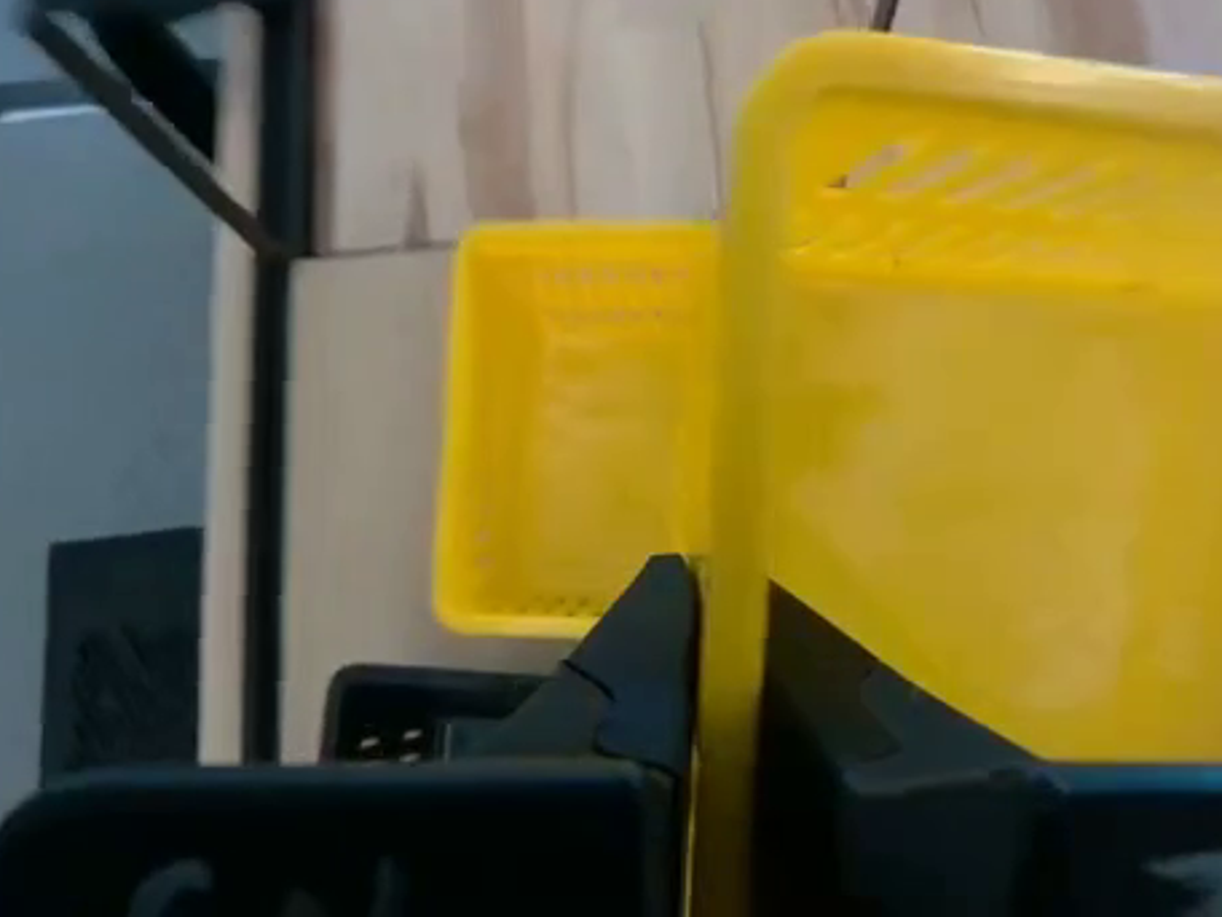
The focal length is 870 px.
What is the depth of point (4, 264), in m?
1.401
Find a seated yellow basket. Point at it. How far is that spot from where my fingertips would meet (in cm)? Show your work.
Where the fingertips would meet: at (692, 594), depth ≈ 11.0 cm
Seated yellow basket: at (564, 419), depth ≈ 28.9 cm
Ahead = object depth − fingertip depth = 28.9 − 11.0 = 17.9 cm
Right of the fingertips ≈ -2.6 cm
Down from the fingertips ≈ -2.7 cm
Total distance = √(ahead² + right² + down²) = √(17.9² + (-2.6)² + (-2.7)²) = 18.3 cm
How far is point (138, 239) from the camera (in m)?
1.377
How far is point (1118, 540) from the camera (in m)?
0.149
